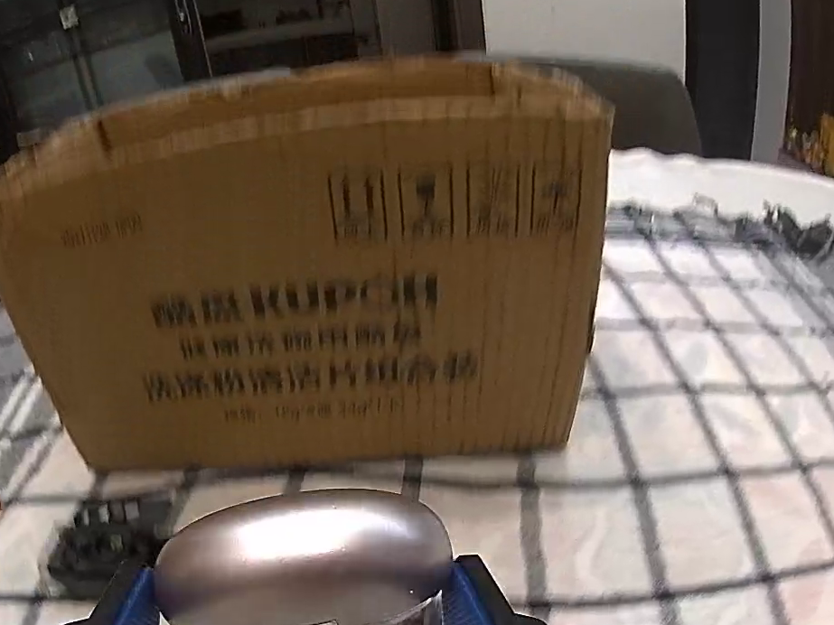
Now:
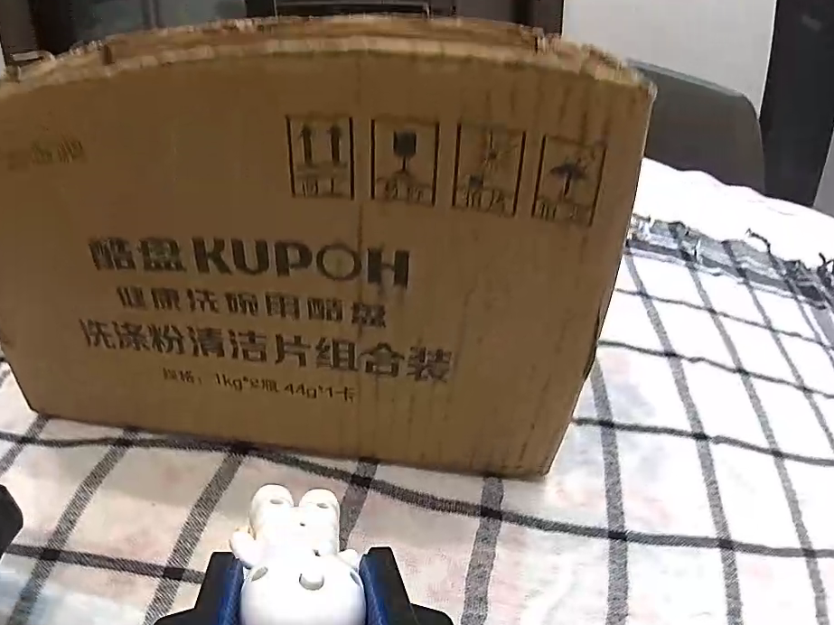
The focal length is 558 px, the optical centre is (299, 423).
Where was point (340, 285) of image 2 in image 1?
[381, 313]
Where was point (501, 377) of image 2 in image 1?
[520, 366]
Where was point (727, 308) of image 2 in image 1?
[689, 271]
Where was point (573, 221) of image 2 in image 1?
[563, 231]
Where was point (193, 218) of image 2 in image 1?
[249, 272]
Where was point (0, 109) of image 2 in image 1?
[54, 192]
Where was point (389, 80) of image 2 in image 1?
[409, 139]
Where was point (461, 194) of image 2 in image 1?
[473, 223]
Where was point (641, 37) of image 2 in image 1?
[564, 32]
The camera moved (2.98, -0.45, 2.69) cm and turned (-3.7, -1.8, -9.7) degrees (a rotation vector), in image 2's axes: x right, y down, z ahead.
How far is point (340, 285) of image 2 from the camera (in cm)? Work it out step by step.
Same point in image 1: (381, 313)
Lens distortion: small
Without the rotation = (381, 313) rotated by (3.7, 1.8, 9.7) degrees = (421, 292)
Disparity in x = 421 − 340 = 81 px
Pixels from centre = 421 − 299 = 122 px
Depth = (focal length × move right − pixels from centre × move ahead) / disparity = (558 × 2.98 − 122 × 2.69) / 81 = (1662.84 − 328.18) / 81 = 1334.66 / 81 = 16.5 cm
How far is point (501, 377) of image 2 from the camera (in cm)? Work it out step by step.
Same point in image 1: (520, 366)
Lens distortion: too large to triangulate
Estimated depth ≈ 16.9 cm
